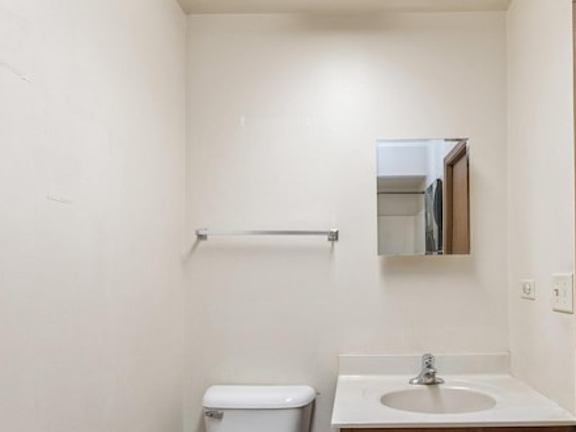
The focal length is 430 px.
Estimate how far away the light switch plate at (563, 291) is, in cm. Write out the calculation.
Endpoints: (563, 273), (563, 313)
True size ≈ 12.7 cm
Apparent size = 313 − 273 = 40 px
Depth = focal length × true size / apparent size = 430 × 12.7 / 40 = 136.5 cm
